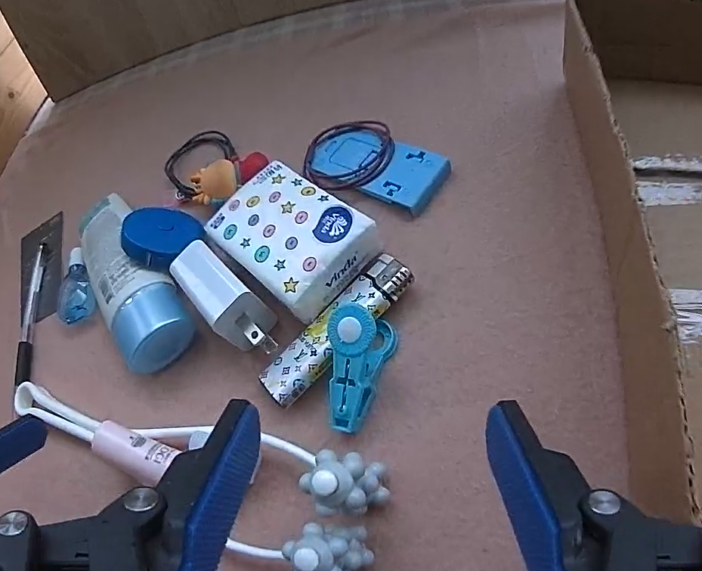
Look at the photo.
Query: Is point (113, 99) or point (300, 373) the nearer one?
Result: Point (300, 373) is closer to the camera.
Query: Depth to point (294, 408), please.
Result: The camera is 7.9 inches from point (294, 408).
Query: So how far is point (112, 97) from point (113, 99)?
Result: It comes to 0.3 inches.
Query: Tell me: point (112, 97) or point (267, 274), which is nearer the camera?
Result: Point (267, 274), I think.
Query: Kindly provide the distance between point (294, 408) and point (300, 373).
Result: roughly 0.7 inches
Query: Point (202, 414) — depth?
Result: Close to 8.3 inches.
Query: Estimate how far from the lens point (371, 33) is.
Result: Estimated at 12.4 inches.
